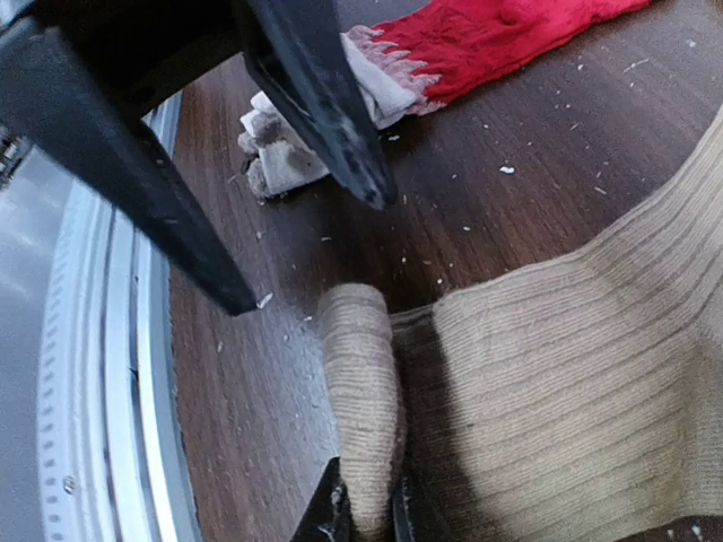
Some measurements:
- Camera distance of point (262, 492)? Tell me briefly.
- In camera coordinates, point (262, 492) has a depth of 110 mm.
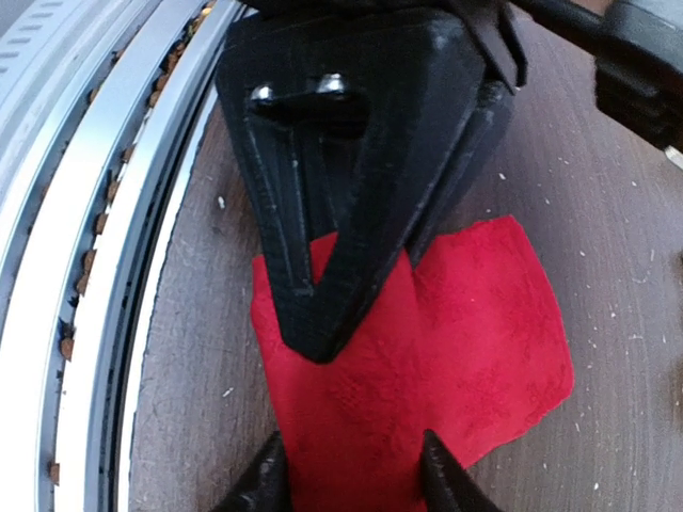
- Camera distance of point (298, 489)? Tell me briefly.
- In camera coordinates, point (298, 489) has a depth of 72 mm.
